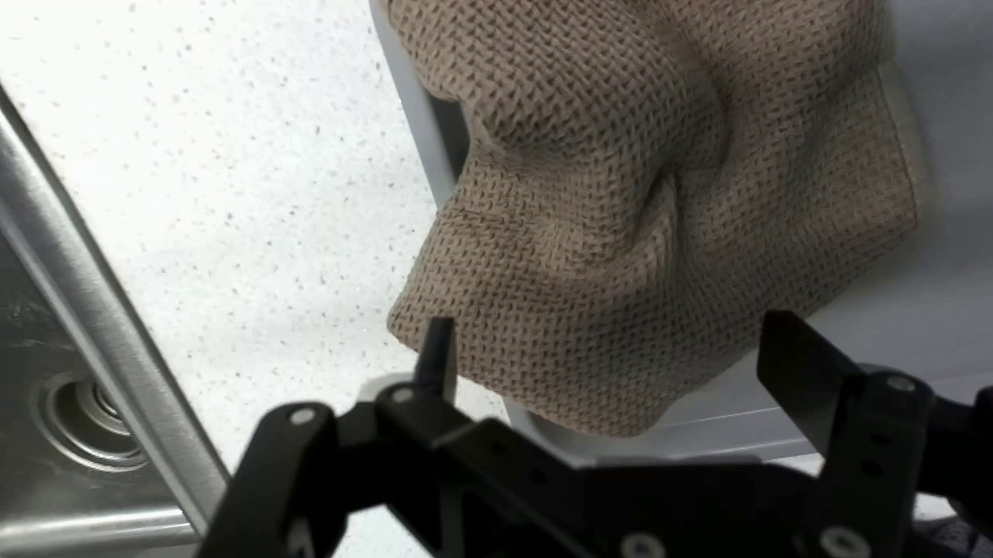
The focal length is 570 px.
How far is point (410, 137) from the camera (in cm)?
24.9
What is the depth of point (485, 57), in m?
0.175
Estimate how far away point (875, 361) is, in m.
0.282
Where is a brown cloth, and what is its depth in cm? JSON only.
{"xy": [621, 233], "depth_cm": 20.1}
